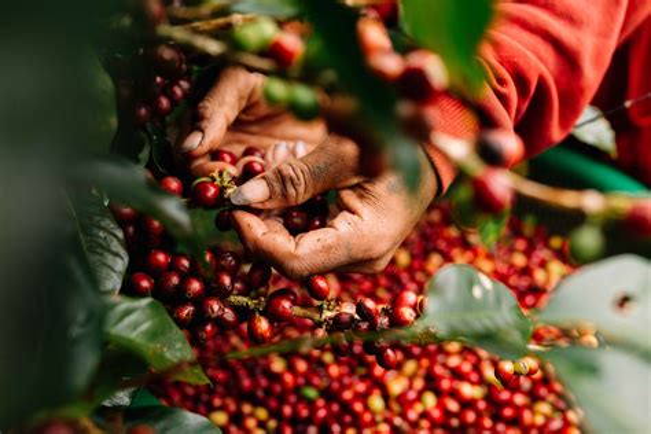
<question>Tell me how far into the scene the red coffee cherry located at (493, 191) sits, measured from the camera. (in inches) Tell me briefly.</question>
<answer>About 12.5 inches from the camera.</answer>
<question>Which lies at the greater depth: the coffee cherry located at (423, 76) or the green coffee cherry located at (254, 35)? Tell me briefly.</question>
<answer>The green coffee cherry, by depth.</answer>
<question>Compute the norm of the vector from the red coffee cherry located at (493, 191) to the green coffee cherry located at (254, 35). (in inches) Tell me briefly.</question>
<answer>About 4.3 inches, straight-line.</answer>
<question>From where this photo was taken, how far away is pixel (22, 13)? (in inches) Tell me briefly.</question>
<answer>10.0 inches from the camera.</answer>
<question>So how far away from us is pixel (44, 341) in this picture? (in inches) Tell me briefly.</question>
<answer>11.8 inches from the camera.</answer>
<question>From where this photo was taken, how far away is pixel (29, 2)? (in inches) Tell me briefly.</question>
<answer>Roughly 10.0 inches from the viewpoint.</answer>
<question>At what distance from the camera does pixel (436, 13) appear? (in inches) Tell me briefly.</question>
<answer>Estimated at 11.0 inches.</answer>
